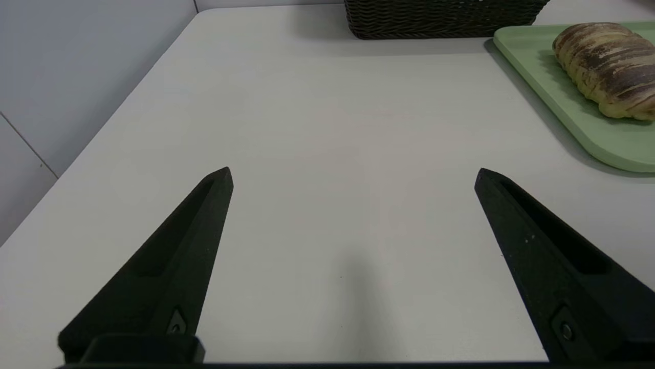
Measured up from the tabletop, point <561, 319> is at 3.8 in.
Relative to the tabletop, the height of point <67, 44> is 2.5 in.
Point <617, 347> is 4.2 in above the tabletop.
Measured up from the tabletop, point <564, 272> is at 4.1 in.
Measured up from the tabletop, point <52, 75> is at 2.1 in.
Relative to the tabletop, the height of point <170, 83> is 0.0 in.
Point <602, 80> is 1.0 in above the tabletop.
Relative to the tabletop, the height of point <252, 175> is 0.0 in.
